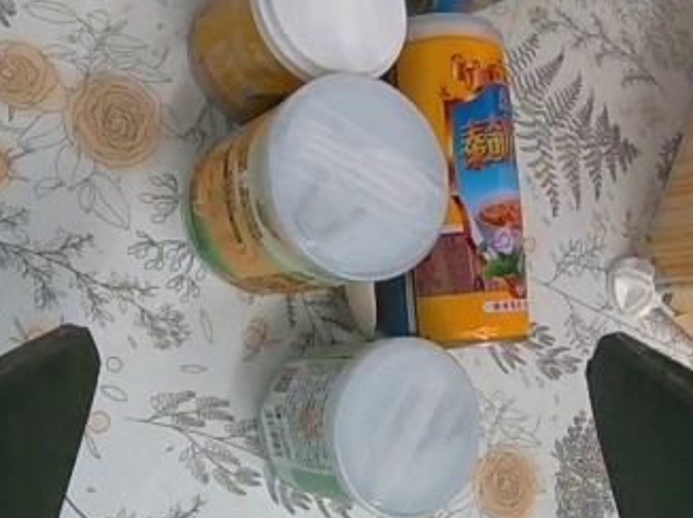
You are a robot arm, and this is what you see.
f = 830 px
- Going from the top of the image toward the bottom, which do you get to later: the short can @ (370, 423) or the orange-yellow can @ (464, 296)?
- the short can
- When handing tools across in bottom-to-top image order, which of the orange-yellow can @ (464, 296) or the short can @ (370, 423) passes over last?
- the orange-yellow can
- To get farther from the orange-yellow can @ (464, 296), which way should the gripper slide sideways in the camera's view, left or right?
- left
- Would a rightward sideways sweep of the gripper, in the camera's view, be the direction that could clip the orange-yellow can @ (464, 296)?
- yes
